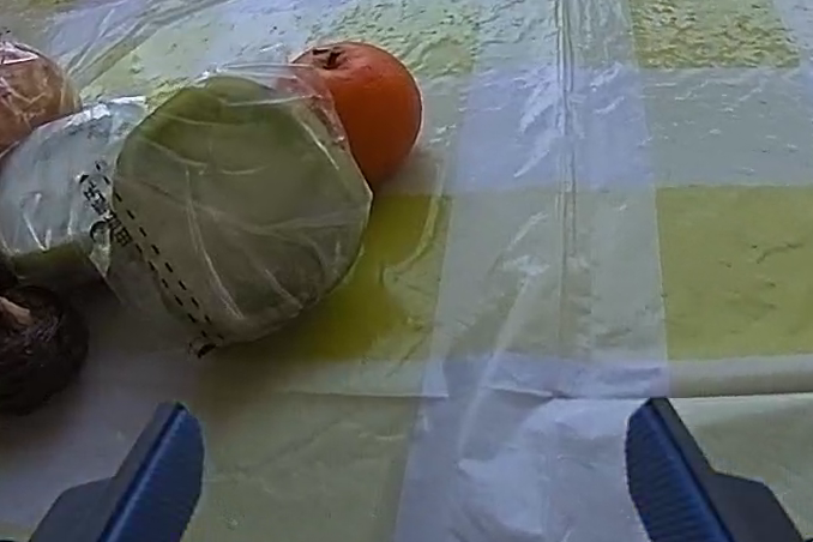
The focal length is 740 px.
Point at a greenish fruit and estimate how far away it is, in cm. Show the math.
Position in the image: (242, 204)
Edge pixels: (122, 293), (333, 129)
Size in pixels = sqrt((333 - 122)^2 + (293 - 129)^2) = 267 px
Actual size: about 6.4 cm
Distance = focal length * actual size / size in pixels = 740 * 6.4 / 267 = 17.7 cm
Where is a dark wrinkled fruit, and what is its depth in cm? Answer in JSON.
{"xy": [23, 350], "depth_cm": 17.2}
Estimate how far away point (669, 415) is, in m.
0.107
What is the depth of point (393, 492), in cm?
14.9
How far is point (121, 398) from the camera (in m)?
0.180
